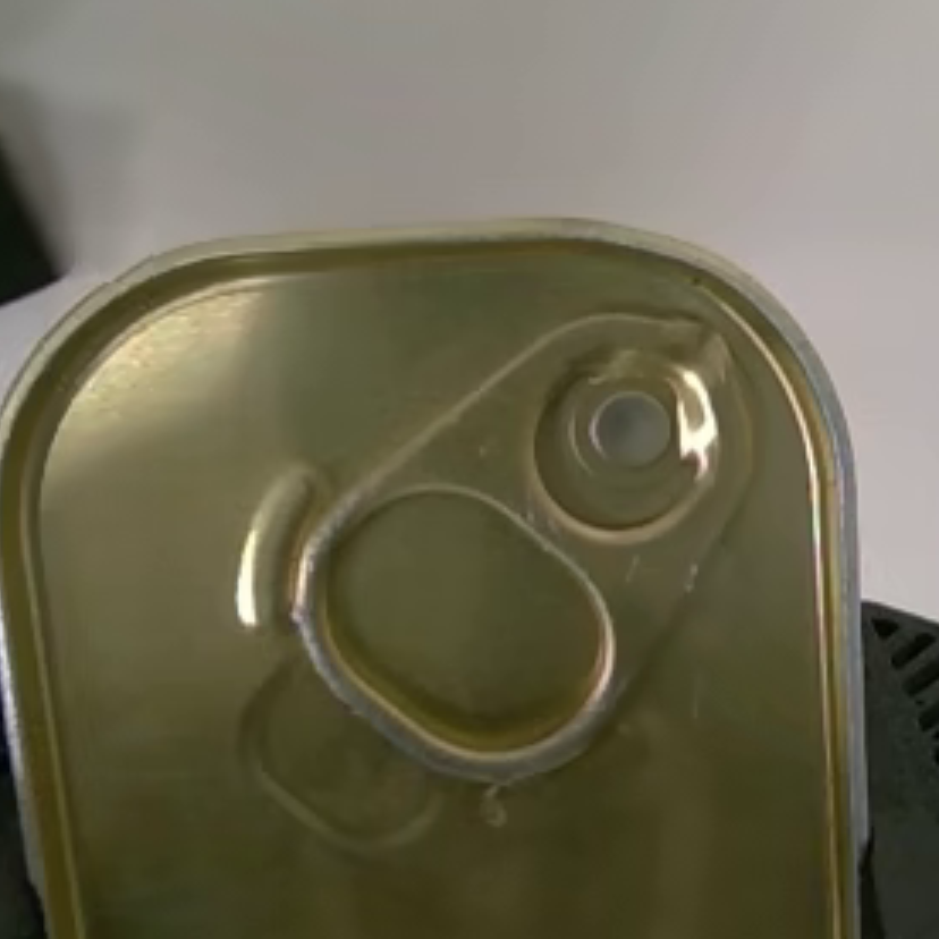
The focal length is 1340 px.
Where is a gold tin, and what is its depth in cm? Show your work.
Pixel: (426, 607)
Edges: (25, 805), (858, 795)
Size in pixels = √((858 - 25)² + (805 - 795)²) = 833 px
Actual size ≈ 5.3 cm
Depth = focal length × actual size / size in pixels = 1340 × 5.3 / 833 = 8.5 cm
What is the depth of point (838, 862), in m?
0.09
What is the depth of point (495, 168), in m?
0.24
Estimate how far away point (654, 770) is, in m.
0.09
